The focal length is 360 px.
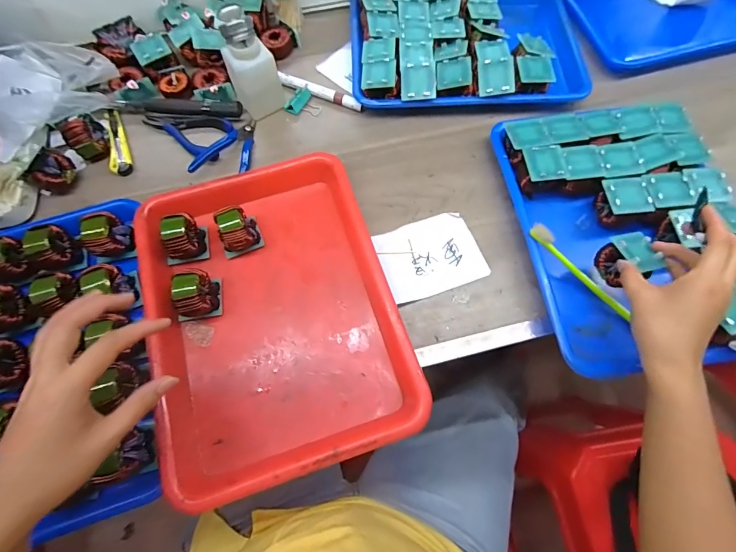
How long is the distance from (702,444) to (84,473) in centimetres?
45.7

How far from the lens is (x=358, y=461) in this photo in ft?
1.824

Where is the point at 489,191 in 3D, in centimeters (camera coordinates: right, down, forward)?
(16.1, -11.2, 47.5)

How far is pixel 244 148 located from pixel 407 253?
273 mm

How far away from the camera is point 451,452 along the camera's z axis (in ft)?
1.907

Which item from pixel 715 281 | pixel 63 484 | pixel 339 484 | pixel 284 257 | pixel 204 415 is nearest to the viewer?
pixel 63 484

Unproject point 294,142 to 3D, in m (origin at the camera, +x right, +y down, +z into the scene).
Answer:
(-0.105, -0.191, 0.514)

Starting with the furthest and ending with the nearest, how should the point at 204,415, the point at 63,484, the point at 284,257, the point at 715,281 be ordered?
the point at 284,257, the point at 204,415, the point at 715,281, the point at 63,484

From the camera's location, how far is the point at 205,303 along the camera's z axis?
384 millimetres

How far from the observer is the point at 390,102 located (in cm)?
49.7

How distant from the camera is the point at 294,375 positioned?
15.23 inches

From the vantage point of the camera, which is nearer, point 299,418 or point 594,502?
point 299,418

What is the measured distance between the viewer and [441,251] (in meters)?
0.439

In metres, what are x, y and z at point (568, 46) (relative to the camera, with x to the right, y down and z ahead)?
(0.300, -0.344, 0.538)

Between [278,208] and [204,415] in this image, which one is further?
[278,208]

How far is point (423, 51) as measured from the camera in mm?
501

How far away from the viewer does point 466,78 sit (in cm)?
47.5

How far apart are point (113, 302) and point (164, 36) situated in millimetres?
459

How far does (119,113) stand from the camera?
0.519 m

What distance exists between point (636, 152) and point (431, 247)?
0.891ft

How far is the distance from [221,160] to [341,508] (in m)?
0.466

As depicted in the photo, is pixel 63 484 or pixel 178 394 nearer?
pixel 63 484

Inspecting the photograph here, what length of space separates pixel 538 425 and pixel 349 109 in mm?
927
